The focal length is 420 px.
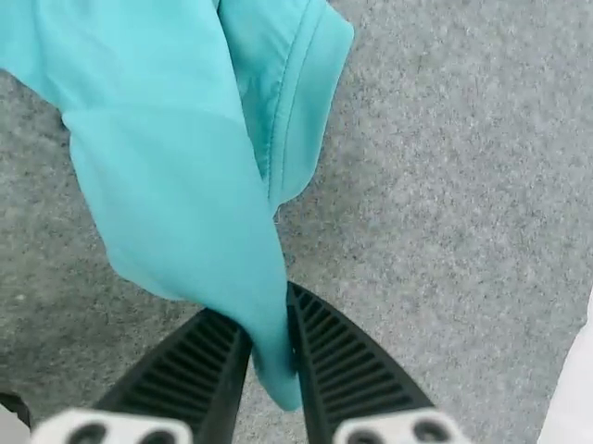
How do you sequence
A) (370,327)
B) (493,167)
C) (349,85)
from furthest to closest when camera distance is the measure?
1. (493,167)
2. (370,327)
3. (349,85)

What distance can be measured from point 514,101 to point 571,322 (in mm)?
247

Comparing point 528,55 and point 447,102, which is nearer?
point 447,102

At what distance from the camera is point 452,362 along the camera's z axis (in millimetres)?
358

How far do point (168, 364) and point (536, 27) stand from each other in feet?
1.359

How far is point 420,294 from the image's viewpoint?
331 mm

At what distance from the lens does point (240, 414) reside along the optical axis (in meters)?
0.264

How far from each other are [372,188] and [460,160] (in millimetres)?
90

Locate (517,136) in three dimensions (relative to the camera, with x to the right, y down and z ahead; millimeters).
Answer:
(186, -76, 369)

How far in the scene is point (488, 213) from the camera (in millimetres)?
360

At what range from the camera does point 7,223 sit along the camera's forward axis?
0.637ft

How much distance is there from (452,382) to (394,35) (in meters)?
0.284

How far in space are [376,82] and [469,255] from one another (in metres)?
0.166

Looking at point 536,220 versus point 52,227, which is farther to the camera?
point 536,220

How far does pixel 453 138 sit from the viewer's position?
0.331 meters

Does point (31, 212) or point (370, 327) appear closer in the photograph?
point (31, 212)

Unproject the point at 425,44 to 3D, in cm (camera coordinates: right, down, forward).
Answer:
(8.7, -13.0, 30.7)

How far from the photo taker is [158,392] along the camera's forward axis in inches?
3.33

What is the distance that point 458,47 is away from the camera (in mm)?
323

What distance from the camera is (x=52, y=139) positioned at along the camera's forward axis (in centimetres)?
20.0

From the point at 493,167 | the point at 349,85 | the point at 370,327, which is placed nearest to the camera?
the point at 349,85

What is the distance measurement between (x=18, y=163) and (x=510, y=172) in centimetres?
35.8

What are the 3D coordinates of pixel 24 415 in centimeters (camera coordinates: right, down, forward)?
(-13.7, 9.4, 20.3)
